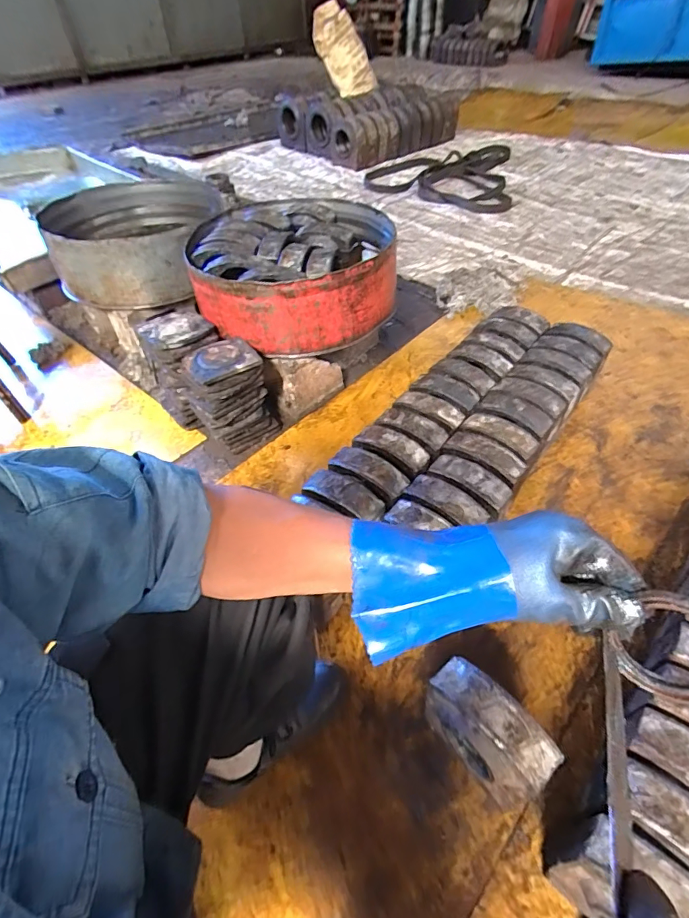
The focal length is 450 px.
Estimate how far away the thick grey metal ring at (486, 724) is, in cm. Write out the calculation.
Endpoints: (438, 671), (542, 791)
Real size ~ 24.1 cm
Apparent size = sqrt((542 - 438)**2 + (791 - 671)**2) = 159 px
Depth = focal length * real size / apparent size = 450 * 24.1 / 159 = 68.2 cm
